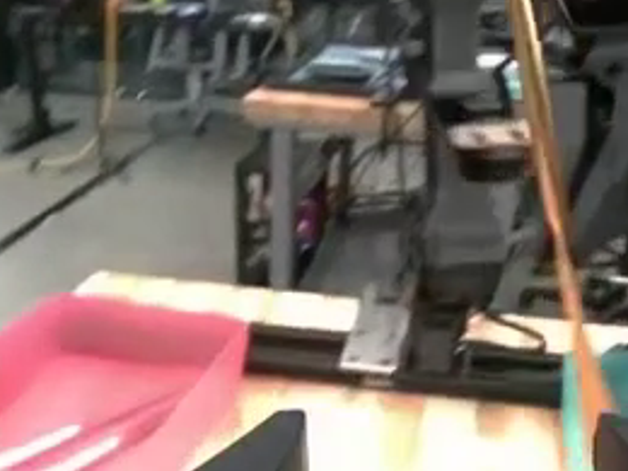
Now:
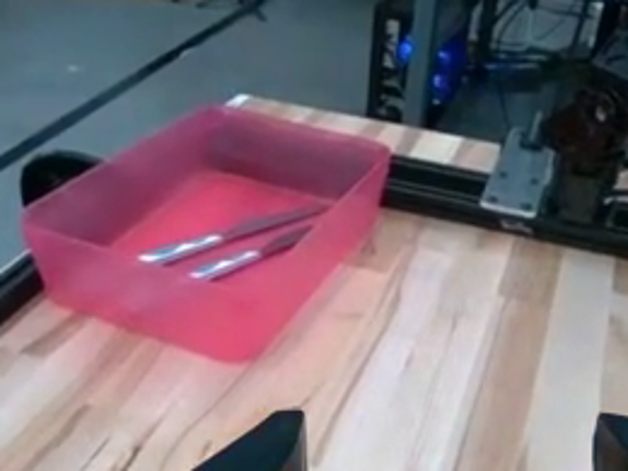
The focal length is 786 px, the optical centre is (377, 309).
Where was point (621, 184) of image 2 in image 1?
[472, 332]
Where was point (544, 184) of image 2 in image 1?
[400, 339]
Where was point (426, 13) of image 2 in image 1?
[283, 170]
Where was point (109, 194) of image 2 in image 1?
out of view
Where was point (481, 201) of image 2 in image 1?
[342, 361]
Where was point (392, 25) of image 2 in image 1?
[254, 179]
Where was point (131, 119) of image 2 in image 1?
out of view
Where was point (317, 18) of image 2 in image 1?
[180, 176]
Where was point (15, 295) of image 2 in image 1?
out of view
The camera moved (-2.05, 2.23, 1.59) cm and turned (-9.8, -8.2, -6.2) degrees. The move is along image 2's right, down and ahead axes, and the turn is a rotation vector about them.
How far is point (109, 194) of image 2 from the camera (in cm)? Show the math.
Same point in image 1: out of view, so can't triangulate
Depth by eye ≈ 60.5 cm
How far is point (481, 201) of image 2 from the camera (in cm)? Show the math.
Same point in image 1: (342, 361)
Lens distortion: small
With the camera's turn undone = (342, 361) rotated by (9.8, 8.2, 6.2) degrees = (457, 228)
Disparity in y = 228 − 201 = 27 px
Pixels from centre = 228 − 309 = -81 px
Depth = (focal length × move down − pixels from centre × move ahead) / disparity = (786 × 2.23 − (-81) × 1.59) / 27 = (1752.78 − (-128.79)) / 27 = 1881.57 / 27 = 69.7 cm
